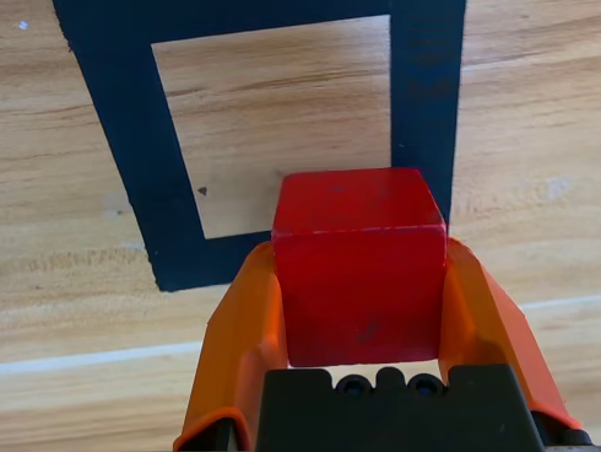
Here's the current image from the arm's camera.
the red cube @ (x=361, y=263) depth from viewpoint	0.11 m
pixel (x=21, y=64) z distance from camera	0.13 m
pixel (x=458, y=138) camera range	0.14 m
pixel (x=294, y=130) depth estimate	0.14 m
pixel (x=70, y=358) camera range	0.19 m
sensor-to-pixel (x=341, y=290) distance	0.11 m
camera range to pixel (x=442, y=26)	0.13 m
